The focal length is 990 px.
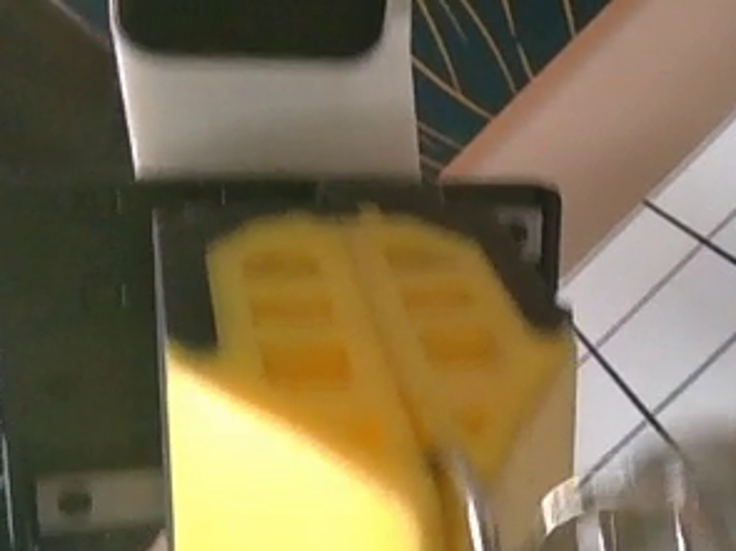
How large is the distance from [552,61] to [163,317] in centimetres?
66.5

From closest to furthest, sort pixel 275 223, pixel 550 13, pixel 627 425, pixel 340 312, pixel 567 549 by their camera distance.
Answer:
1. pixel 567 549
2. pixel 340 312
3. pixel 275 223
4. pixel 627 425
5. pixel 550 13

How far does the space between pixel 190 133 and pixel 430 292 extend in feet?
0.179

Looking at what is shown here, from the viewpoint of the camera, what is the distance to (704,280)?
59.3 centimetres

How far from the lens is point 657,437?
0.525 meters

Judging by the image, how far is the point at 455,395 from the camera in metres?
0.110

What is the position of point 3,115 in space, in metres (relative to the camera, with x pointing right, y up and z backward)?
(-0.077, 0.034, -0.220)

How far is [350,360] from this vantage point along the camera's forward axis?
115 mm

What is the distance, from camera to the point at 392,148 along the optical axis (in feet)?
0.559

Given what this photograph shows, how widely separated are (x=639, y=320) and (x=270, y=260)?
51.9cm

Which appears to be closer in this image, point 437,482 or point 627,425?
point 437,482

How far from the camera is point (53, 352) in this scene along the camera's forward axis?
164 millimetres

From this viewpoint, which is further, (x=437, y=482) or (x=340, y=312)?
(x=340, y=312)

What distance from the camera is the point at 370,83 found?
0.542 feet

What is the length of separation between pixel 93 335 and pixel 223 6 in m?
0.056

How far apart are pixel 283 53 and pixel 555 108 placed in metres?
0.622

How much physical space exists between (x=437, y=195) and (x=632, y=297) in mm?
514

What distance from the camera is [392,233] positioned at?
5.76 inches

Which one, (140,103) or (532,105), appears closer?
(140,103)

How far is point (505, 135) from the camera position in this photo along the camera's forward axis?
2.481 ft

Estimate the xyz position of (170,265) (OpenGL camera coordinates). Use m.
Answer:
(-0.025, 0.001, -0.131)

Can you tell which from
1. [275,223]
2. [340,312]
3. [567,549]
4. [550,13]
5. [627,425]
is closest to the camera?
[567,549]

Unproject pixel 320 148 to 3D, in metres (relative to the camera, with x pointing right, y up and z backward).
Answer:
(-0.008, 0.021, -0.168)
